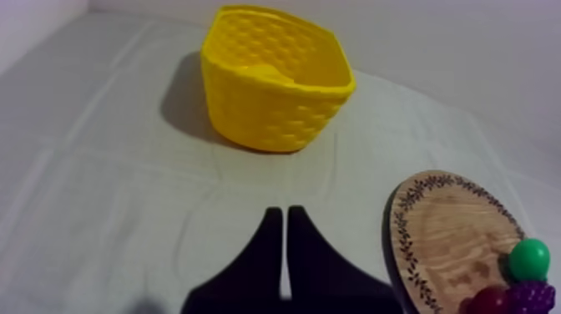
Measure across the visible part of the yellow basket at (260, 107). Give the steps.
Physical size ≈ 17.4 cm
Edge pixels: (201, 55), (339, 108)
Apparent size = √((339 − 201)² + (108 − 55)²) = 148 px
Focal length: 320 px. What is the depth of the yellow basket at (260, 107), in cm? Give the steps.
Depth = focal length × physical size ÷ apparent size = 320 × 17.4 ÷ 148 = 37.6 cm
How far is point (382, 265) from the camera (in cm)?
34.2
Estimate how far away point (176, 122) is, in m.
0.424
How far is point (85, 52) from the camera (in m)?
0.483
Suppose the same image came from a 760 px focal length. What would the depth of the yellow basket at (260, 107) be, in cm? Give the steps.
Depth = focal length × physical size ÷ apparent size = 760 × 17.4 ÷ 148 = 89.4 cm
